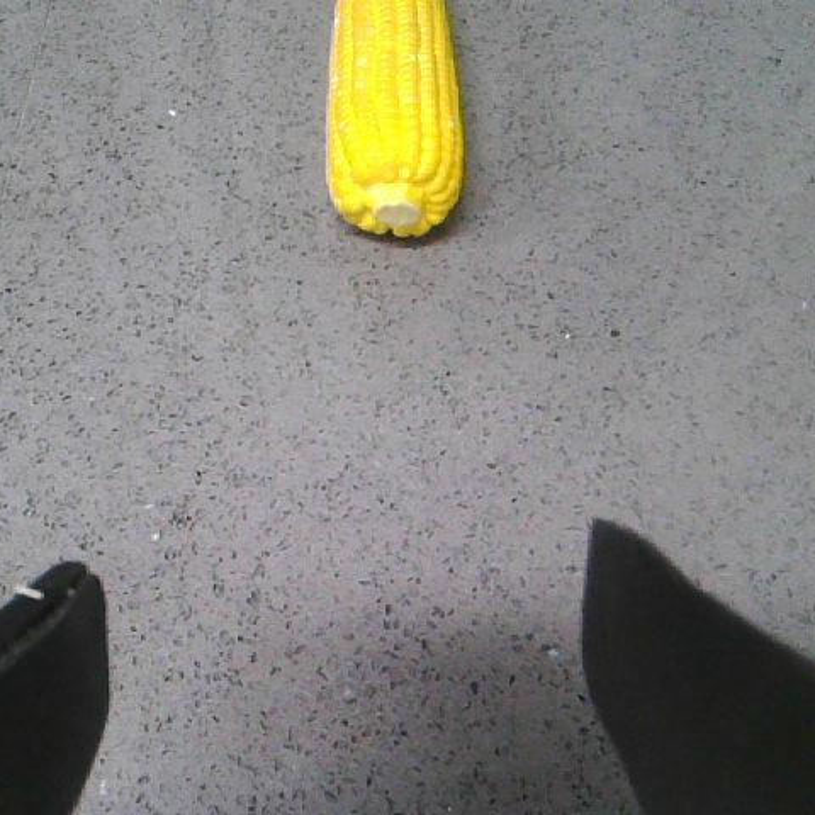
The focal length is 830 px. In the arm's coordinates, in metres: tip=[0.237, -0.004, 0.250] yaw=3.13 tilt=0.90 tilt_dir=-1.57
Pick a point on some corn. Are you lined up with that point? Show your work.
Corn: at (394, 97)
Going straight down, the gripper lands at: (364, 760)
Gap right in the image ≈ 0.018 m
Gap up in the image ≈ 0.214 m
Image right, in the arm's axes = (cos(yaw), sin(yaw)) = (cos(3.13), sin(3.13)) = (-1.000, 0.012)
Image up, in the arm's axes = (-sin(yaw), cos(yaw)) = (-0.012, -1.000)
Move = gap right × image right + gap up × image up = 0.018 × (-1.000, 0.012) + 0.214 × (-0.012, -1.000) = (-0.021, -0.214) m
Goal = tip + move = (0.237, -0.004) + (-0.021, -0.214) = (0.216, -0.218) m
Distance to move = √((-0.021)² + (-0.214)²) = 0.215 m
Lined up (within 0.02 m)? 0.215 ≥ 0.02, so no
